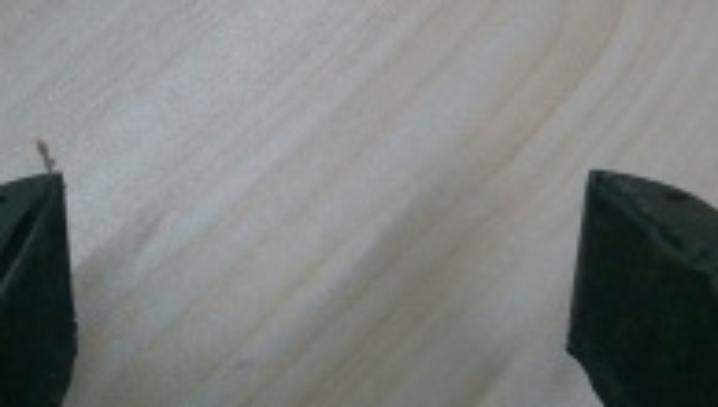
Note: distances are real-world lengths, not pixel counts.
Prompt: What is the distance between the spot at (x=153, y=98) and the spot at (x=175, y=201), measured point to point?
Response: 0.018 meters

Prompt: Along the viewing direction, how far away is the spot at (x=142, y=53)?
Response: 0.124 meters

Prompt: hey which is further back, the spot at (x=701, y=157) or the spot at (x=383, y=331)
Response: the spot at (x=701, y=157)

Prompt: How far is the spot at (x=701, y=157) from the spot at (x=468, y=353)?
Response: 0.055 meters

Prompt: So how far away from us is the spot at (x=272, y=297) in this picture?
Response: 0.116 meters

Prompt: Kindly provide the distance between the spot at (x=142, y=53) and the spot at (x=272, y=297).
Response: 0.044 meters

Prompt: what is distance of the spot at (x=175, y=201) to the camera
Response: 0.118 meters

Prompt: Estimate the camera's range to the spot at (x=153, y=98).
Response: 0.122 meters

